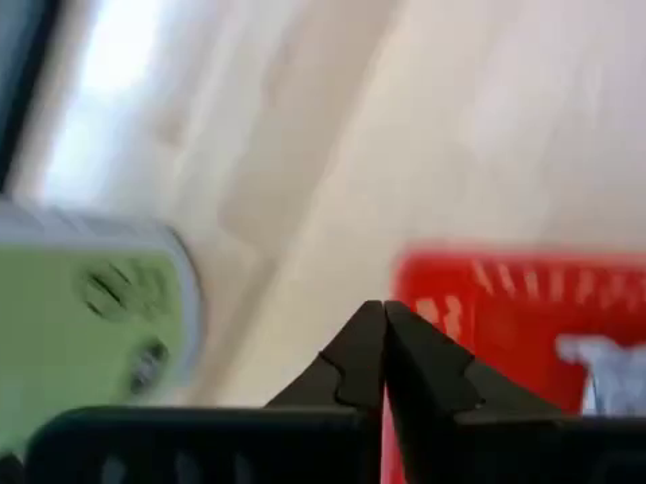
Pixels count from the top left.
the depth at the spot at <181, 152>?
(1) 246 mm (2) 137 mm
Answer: 1
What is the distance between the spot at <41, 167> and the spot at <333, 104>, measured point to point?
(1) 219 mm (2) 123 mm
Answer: 1
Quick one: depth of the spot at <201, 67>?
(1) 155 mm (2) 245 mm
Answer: 2
